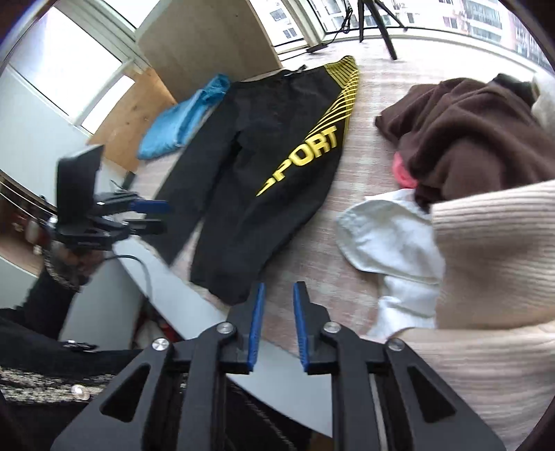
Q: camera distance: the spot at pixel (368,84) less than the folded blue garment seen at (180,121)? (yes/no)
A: Yes.
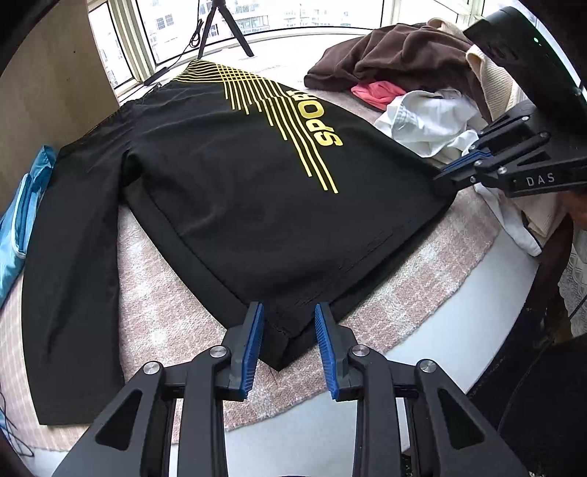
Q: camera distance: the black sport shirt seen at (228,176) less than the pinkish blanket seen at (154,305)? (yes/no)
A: No.
